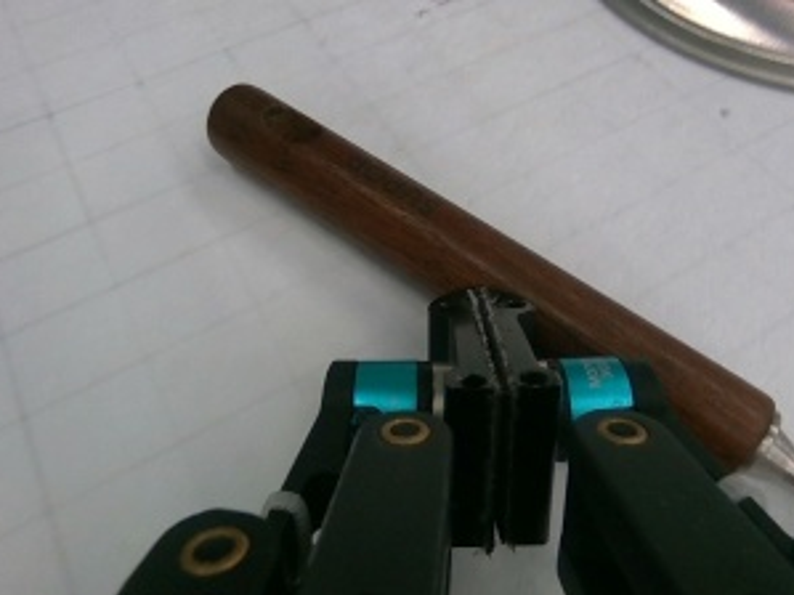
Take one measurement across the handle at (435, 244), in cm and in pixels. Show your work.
Real size ~ 12.3 cm
Edges: (211, 107), (759, 442)
Apparent size = sqrt((759 - 211)**2 + (442 - 107)**2) = 642 px
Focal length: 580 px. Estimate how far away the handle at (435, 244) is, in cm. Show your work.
Depth = focal length * real size / apparent size = 580 * 12.3 / 642 = 11.1 cm
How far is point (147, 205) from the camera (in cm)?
13.2
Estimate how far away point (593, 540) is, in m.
0.065
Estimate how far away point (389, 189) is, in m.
0.117
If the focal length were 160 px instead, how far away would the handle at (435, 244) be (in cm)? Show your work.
Depth = focal length * real size / apparent size = 160 * 12.3 / 642 = 3.1 cm
